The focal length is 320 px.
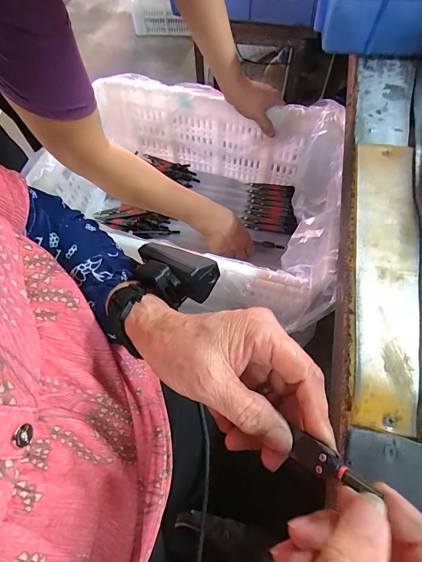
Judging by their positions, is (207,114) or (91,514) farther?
(207,114)

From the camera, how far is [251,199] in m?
0.684

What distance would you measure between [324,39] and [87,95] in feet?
1.031

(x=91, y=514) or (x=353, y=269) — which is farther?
(x=353, y=269)

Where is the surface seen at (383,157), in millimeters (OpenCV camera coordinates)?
(183, -131, 335)

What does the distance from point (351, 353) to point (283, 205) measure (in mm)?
474

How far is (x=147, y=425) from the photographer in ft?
0.992

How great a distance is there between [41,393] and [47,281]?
0.075m

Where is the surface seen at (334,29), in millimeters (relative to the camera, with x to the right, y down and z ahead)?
(153, -311, 391)

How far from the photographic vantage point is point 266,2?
0.701 m

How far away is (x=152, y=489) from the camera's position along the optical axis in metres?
0.286

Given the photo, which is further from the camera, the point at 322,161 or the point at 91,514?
the point at 322,161

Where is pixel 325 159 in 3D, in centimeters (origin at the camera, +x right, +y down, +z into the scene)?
(18.3, -19.5, 50.6)

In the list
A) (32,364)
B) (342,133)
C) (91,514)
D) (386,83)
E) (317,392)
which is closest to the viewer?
(317,392)

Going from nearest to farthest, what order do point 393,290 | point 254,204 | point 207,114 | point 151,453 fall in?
point 393,290, point 151,453, point 207,114, point 254,204

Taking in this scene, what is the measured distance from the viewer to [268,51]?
115.0 cm

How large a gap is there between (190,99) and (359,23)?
0.302m

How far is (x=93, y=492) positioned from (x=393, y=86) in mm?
525

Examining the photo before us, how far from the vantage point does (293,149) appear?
2.000ft

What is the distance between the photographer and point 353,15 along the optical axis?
0.365 m

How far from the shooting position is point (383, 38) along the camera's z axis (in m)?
0.391

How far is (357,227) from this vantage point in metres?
0.299

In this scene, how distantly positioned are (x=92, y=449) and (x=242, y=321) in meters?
0.145
